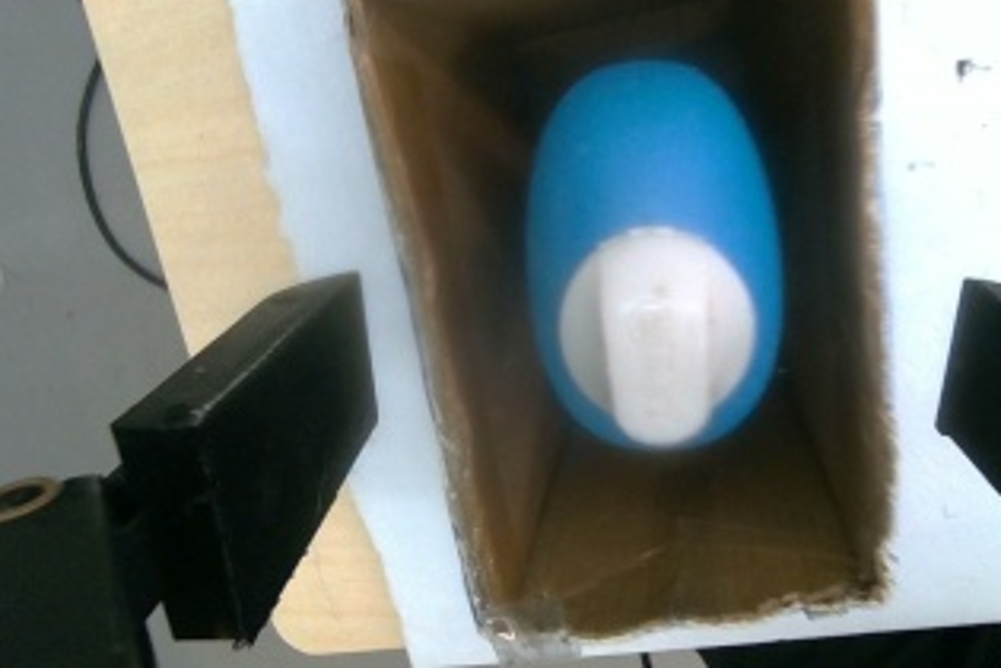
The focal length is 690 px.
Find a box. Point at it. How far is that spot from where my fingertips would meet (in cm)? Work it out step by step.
Where the fingertips would meet: pixel (650, 326), depth ≈ 11.2 cm
Box: pixel (618, 542), depth ≈ 18.6 cm
Ahead = object depth - fingertip depth = 18.6 - 11.2 = 7.4 cm
Right of the fingertips ≈ -0.2 cm
Down from the fingertips ≈ 6.3 cm
Total distance = √(ahead² + right² + down²) = √(7.4² + (-0.2)² + 6.3²) = 9.7 cm
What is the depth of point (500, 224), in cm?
21.7
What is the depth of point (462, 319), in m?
0.167
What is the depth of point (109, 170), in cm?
118.8
